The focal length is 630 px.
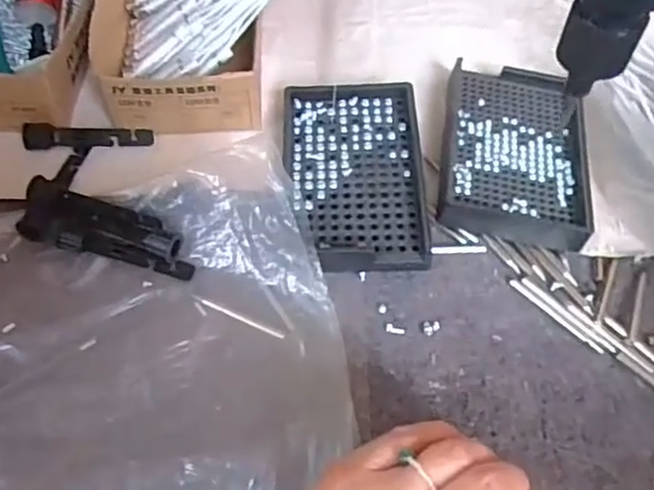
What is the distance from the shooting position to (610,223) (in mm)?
420

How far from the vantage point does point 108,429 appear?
325mm

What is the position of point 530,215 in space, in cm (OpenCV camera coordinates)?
(12.4, -1.8, 39.6)

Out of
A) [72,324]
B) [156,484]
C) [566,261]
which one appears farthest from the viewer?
[566,261]

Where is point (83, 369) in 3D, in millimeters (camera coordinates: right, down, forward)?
(-133, 68, 340)

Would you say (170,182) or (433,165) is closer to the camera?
(170,182)

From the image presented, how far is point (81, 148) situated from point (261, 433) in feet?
0.76

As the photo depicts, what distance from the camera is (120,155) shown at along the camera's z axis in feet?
1.37

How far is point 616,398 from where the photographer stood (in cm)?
35.9

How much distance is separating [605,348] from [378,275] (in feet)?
0.44

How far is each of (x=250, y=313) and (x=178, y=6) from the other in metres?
0.24

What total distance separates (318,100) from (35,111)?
0.631 ft

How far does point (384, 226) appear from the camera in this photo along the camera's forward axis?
0.39 meters

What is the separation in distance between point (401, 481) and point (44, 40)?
0.39m

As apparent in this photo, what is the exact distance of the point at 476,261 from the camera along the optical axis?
396 mm

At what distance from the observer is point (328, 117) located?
43.4 centimetres

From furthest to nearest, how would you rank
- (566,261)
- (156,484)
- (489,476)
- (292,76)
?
(292,76), (566,261), (156,484), (489,476)

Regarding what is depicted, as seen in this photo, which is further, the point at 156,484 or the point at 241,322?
the point at 241,322

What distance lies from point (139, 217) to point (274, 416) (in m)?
0.14

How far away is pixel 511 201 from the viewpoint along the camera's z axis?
40.1cm

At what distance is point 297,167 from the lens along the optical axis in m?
0.41

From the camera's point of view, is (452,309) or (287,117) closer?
(452,309)

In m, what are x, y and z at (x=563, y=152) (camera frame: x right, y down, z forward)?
(0.157, -0.062, 0.430)
